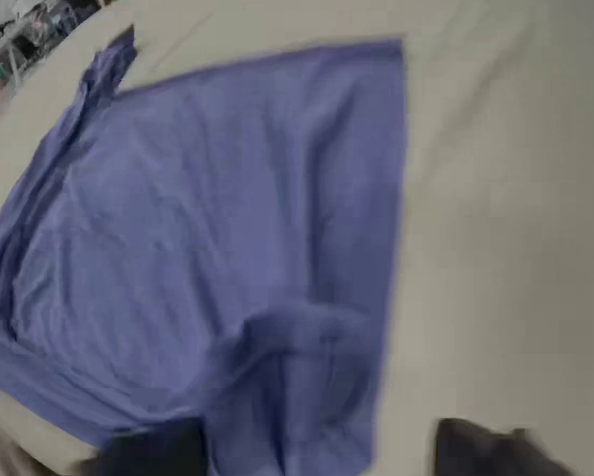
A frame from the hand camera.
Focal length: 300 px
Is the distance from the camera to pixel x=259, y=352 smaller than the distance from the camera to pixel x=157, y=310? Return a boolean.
true

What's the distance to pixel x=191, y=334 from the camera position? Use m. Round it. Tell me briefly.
I'd say 0.17 metres.

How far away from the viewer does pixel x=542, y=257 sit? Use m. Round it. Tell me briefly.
Somewhere near 0.14 metres.

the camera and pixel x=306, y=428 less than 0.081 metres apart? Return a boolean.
false

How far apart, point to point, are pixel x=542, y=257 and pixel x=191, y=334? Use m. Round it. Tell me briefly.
0.22 metres

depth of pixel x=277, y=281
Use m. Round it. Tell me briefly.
Close to 0.17 metres.

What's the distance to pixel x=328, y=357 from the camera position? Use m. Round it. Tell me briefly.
Maybe 0.15 metres.

